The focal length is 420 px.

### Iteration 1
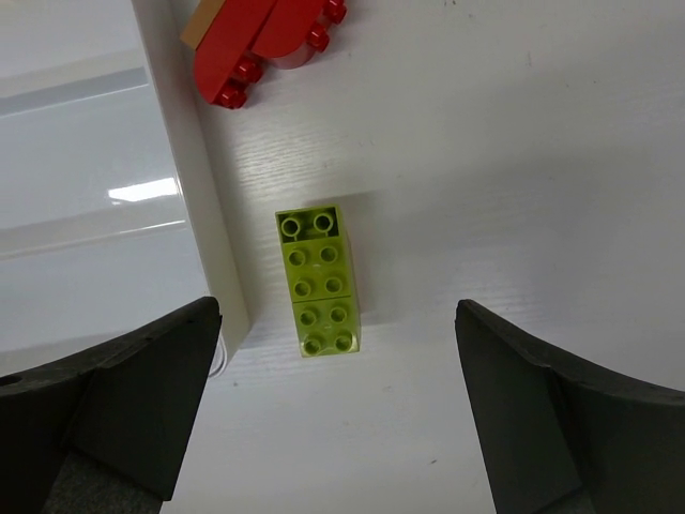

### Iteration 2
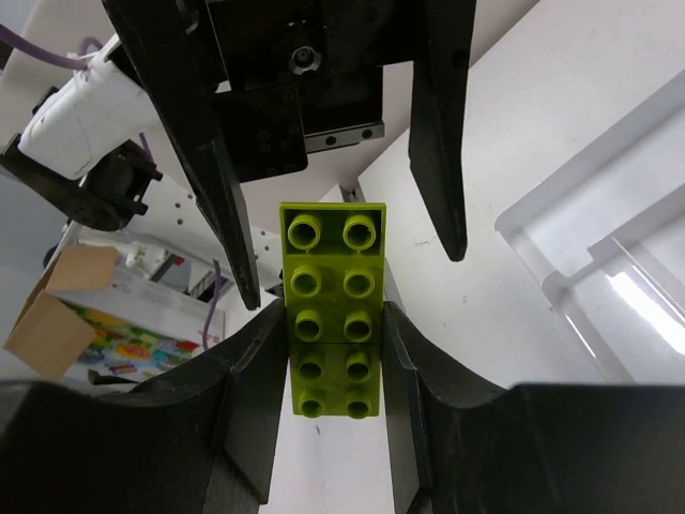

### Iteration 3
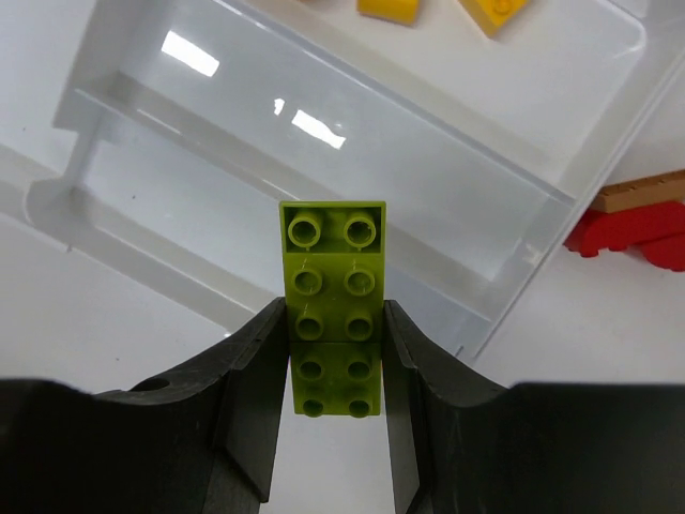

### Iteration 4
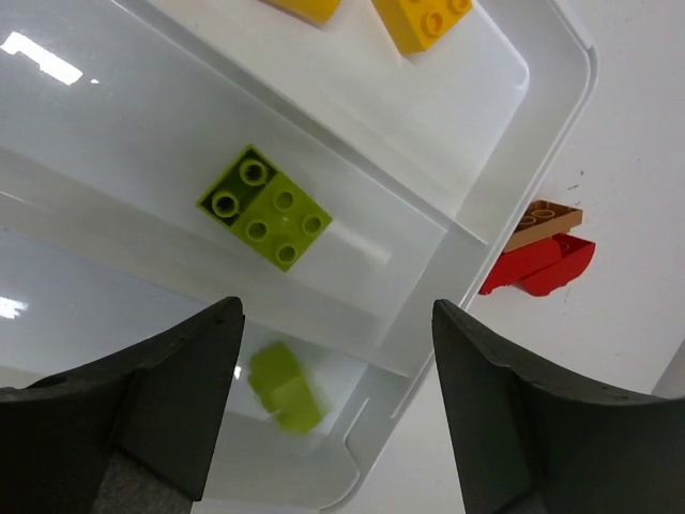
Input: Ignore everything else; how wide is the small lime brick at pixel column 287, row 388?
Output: About 0.026 m.
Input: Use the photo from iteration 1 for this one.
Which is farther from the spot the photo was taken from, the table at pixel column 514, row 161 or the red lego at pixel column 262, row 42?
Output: The table is deeper.
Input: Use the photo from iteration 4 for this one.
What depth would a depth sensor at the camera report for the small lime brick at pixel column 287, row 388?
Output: About 0.197 m from the camera.
